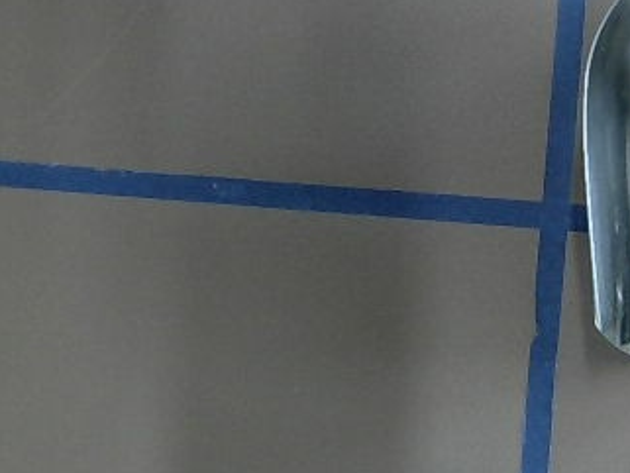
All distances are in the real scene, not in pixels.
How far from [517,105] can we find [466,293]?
72mm

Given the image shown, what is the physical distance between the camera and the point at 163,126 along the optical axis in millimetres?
351

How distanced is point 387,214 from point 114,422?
12.9 centimetres

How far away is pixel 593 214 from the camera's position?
0.300 metres

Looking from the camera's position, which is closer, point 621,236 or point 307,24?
point 621,236

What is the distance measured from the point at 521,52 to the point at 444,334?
0.355 ft

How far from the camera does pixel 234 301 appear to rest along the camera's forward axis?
0.349 meters

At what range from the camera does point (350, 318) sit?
0.340 meters

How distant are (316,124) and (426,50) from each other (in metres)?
0.050

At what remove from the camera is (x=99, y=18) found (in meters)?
0.354

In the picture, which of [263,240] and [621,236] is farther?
[263,240]

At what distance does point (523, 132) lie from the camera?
1.067 ft

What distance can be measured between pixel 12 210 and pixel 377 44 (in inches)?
6.01

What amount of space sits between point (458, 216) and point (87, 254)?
0.141m

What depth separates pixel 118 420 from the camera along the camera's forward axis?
35.9 centimetres

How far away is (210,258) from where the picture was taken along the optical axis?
0.350m

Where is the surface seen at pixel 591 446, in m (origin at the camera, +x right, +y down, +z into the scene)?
(0.100, 0.077, 0.325)

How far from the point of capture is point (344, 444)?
1.124ft

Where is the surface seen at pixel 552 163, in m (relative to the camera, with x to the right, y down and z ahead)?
(0.087, -0.026, 0.324)

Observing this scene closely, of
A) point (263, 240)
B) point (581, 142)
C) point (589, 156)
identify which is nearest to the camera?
point (589, 156)

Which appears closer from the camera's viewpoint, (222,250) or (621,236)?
(621,236)

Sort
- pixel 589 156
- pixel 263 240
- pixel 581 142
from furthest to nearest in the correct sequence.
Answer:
1. pixel 263 240
2. pixel 581 142
3. pixel 589 156

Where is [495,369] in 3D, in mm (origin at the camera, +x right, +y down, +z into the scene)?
(66, 49, 331)
